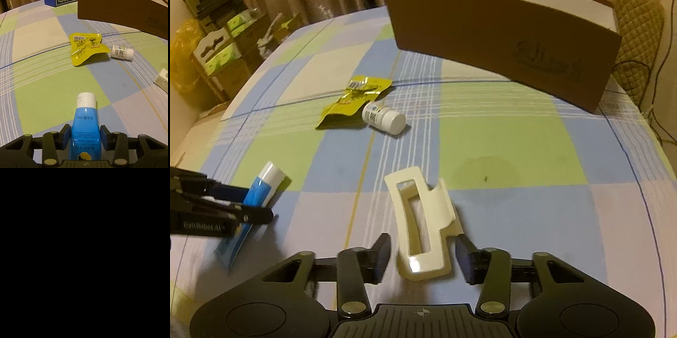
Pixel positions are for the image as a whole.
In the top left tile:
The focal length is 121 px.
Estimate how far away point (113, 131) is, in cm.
17.3
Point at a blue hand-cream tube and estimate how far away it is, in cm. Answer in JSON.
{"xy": [85, 133], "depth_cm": 13.8}
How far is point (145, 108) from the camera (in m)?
0.192
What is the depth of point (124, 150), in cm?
7.3
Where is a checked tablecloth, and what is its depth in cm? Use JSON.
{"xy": [40, 96], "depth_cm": 19.6}
